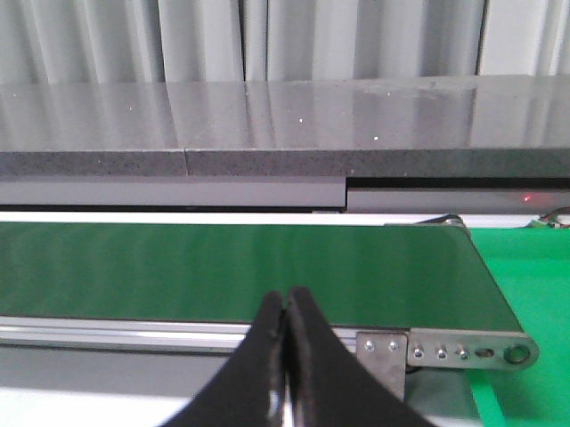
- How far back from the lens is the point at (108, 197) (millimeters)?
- Around 654 mm
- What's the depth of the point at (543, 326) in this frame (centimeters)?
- Around 38.2 cm
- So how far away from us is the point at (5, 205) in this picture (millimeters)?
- Around 672 mm
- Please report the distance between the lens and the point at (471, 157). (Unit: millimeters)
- Around 560 mm
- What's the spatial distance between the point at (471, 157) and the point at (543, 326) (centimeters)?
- Around 24.4 cm
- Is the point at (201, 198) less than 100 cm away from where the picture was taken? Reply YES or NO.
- YES
